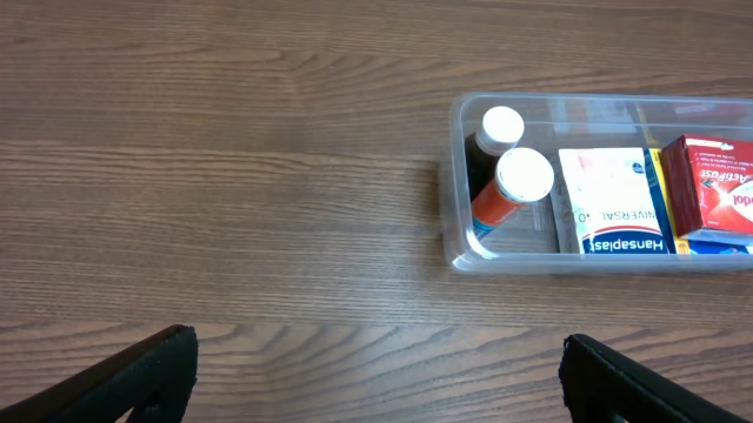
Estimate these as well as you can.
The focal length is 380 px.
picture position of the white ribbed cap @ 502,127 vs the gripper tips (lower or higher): higher
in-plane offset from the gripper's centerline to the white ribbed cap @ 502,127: right by 86 millimeters and up by 10 millimeters
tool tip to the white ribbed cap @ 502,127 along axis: 190 millimeters
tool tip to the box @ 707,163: 365 millimeters
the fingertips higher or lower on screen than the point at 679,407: higher
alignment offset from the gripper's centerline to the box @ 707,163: right by 278 millimeters and down by 31 millimeters
